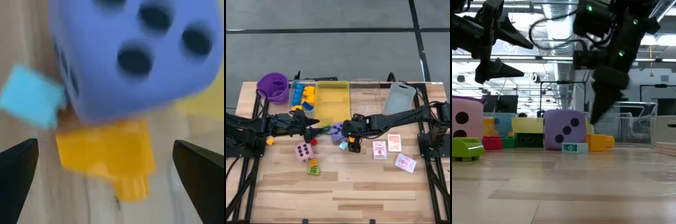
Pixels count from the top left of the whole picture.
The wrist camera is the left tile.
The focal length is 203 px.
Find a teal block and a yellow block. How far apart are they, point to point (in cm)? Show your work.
Teal block: pixel (32, 96), depth ≈ 14.3 cm
Yellow block: pixel (106, 152), depth ≈ 13.8 cm
Gap in the image plane ≈ 6.5 cm
Depth gap = 14.3 − 13.8 = 0.5 cm
Total distance = √(gap in the image plane² + depth gap²) = √(6.5² + 0.5²) = 6.5 cm
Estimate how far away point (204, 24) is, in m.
0.097
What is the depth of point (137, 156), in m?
0.141
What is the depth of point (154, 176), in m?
0.174
